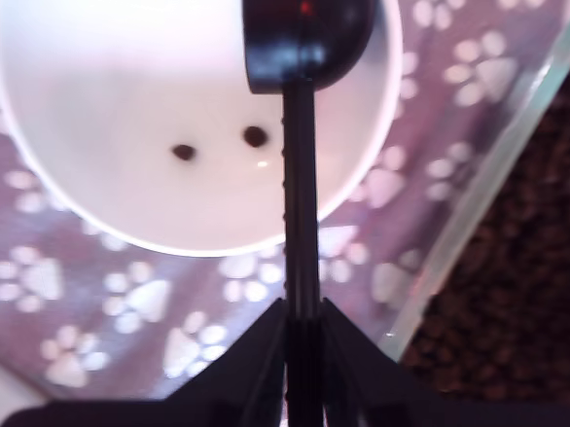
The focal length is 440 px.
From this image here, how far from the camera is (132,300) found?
21.5cm

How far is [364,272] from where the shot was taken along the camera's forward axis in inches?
8.28

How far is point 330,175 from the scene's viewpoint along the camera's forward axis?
5.88 inches

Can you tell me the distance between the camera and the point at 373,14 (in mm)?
126

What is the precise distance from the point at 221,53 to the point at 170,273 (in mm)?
105

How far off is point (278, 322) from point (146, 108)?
0.357ft

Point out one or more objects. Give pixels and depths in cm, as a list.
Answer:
- black spoon (302, 34): 12.0 cm
- white food bowl (93, 131): 16.8 cm

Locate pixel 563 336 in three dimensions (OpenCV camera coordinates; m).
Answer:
(0.109, 0.048, 0.170)

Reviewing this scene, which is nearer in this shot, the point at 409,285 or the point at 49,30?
the point at 49,30

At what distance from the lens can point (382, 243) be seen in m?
0.21

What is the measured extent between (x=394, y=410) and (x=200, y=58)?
0.491 ft

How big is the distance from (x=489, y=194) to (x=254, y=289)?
4.48 inches

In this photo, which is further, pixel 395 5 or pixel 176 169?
pixel 176 169

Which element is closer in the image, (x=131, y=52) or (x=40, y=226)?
(x=131, y=52)

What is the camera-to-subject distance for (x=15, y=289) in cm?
21.9

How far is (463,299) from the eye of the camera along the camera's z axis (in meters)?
0.17

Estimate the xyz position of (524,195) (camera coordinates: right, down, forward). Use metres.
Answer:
(0.091, -0.007, 0.167)

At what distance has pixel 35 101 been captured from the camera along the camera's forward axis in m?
0.16
